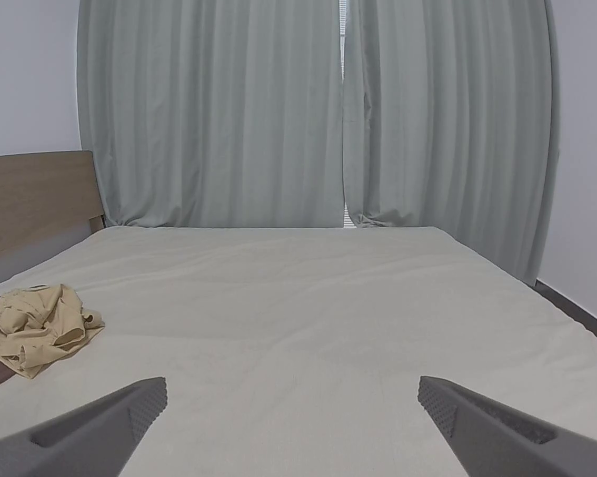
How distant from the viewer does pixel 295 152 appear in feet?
4.51

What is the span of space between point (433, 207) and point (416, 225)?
14.1 centimetres

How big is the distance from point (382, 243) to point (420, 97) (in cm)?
78.2

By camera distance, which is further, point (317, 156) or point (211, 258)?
point (317, 156)

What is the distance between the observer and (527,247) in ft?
4.64

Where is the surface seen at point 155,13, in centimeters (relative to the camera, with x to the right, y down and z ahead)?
(-76.4, -122.4, 111.4)

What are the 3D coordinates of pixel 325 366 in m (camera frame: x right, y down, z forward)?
(0.051, 0.235, 0.471)

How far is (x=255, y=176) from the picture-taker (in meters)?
1.42

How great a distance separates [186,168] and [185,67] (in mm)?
536

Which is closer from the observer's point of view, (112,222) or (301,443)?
(301,443)

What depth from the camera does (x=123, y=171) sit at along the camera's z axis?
1.38 m

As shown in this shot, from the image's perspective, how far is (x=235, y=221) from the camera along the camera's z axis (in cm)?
149.9

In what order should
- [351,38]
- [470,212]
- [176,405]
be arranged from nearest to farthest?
[176,405], [351,38], [470,212]

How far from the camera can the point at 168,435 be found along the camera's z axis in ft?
1.05

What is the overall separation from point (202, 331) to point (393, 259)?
2.371 feet

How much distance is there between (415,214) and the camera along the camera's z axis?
4.734 ft

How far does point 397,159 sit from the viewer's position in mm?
1341

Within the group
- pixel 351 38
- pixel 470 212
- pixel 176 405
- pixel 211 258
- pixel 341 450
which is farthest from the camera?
pixel 470 212

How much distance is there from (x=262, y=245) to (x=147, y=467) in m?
0.94

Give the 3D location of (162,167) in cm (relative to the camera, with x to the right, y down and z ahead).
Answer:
(-75.1, -39.8, 139.6)

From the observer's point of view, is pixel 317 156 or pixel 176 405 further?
pixel 317 156

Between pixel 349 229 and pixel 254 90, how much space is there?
86.2 cm

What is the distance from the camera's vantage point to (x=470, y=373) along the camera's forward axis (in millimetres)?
424
